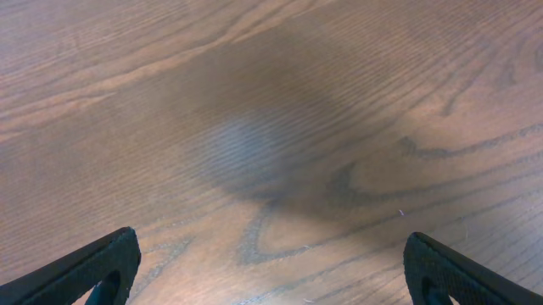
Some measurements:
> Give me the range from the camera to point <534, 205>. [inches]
About 8.8 in.
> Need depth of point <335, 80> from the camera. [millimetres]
About 280 mm.
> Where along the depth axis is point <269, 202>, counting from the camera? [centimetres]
About 24.3 cm.
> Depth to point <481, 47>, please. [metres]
About 0.278 m.
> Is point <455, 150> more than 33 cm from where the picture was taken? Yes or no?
No.
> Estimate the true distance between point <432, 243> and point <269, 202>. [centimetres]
About 16.9 cm.
